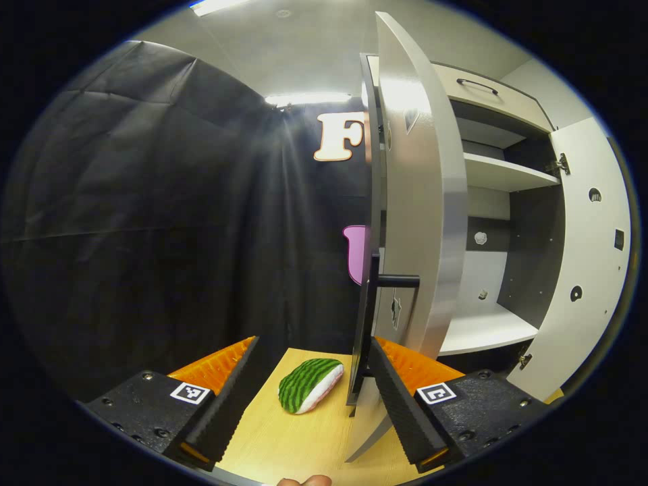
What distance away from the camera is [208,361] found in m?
0.09

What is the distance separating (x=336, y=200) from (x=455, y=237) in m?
0.88

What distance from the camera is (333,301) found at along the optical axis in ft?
3.24

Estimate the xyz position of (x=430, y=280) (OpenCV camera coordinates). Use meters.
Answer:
(0.062, 0.024, 0.113)

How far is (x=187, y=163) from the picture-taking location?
46.4 centimetres

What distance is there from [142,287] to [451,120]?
1.913ft

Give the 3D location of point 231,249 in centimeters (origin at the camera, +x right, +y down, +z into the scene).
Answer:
(-32.5, 2.5, 71.3)

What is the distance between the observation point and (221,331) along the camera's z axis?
25.09 inches

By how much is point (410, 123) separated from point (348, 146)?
861mm

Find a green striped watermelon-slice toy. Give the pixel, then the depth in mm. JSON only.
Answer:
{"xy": [309, 385], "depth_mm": 428}

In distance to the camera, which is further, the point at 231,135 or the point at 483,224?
the point at 231,135

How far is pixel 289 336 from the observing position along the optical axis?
1.06m

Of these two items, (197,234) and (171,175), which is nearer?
(171,175)

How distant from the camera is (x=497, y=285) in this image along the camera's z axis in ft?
1.78

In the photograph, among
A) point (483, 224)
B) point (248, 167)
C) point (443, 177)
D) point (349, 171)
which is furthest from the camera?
point (349, 171)

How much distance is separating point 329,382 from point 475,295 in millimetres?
540

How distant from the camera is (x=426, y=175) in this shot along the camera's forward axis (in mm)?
123

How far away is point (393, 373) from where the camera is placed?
8.7 cm

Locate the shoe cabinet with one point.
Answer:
(502,175)
